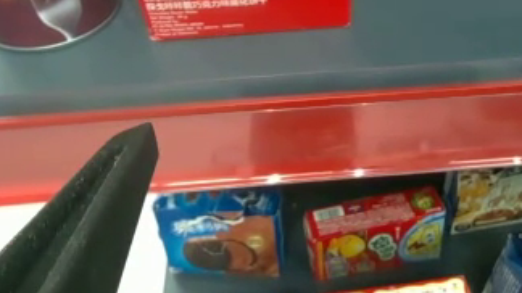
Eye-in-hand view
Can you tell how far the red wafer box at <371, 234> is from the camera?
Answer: Roughly 0.467 m
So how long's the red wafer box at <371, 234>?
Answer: Roughly 0.122 m
